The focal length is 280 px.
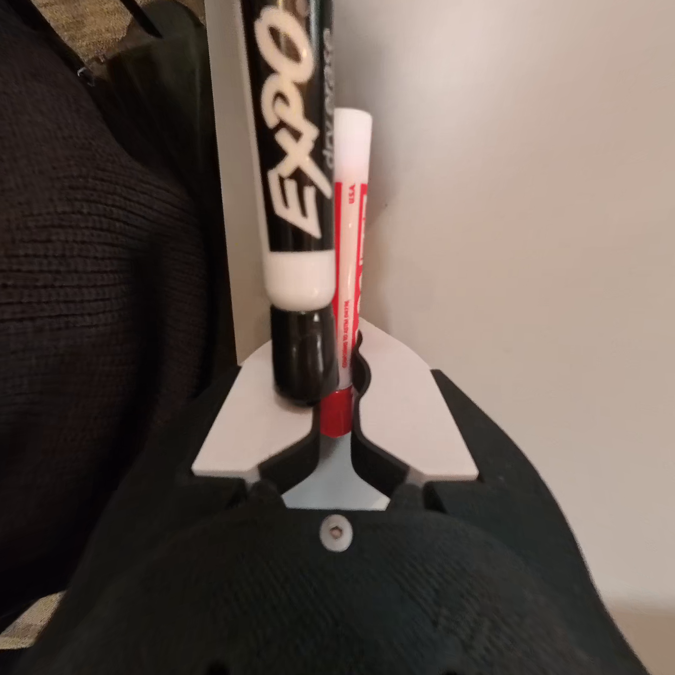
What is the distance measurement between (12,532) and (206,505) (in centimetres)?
17.0

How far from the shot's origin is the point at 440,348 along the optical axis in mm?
150

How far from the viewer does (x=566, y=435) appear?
148 millimetres

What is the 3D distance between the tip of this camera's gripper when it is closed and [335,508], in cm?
10.9

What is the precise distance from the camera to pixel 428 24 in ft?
0.443

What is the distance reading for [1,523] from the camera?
0.135 meters

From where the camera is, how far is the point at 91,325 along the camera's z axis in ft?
0.444

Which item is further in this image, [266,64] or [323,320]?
[323,320]

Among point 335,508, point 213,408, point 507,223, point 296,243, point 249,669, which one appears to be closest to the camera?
point 249,669

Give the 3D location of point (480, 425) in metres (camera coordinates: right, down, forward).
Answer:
(0.039, 0.024, 0.077)

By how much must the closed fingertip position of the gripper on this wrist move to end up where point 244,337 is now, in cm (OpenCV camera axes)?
(-5.2, 0.7, 1.4)

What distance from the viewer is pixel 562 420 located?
0.147m

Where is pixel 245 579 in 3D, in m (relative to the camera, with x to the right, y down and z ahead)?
(-0.014, 0.038, 0.045)

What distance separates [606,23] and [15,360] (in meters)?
0.299

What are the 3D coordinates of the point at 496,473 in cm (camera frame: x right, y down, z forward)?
(3.6, 3.1, 6.5)

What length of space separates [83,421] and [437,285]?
19.6cm

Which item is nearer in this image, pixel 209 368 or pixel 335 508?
pixel 335 508

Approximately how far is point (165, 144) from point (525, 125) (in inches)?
8.99

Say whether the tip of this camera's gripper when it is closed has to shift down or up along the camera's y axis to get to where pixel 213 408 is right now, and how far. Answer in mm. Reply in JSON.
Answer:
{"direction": "down", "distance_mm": 27}

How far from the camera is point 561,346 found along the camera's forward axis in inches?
5.65

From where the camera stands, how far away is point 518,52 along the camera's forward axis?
5.20 inches

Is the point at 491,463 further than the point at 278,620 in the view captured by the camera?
Yes

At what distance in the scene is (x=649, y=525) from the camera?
0.483ft

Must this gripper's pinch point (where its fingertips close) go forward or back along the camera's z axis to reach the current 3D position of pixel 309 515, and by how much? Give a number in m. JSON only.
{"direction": "back", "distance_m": 0.093}

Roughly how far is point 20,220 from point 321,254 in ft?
0.476

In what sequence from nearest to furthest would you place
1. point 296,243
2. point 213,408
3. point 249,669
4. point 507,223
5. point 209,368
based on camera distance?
1. point 249,669
2. point 296,243
3. point 213,408
4. point 507,223
5. point 209,368

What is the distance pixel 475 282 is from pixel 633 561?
170 mm
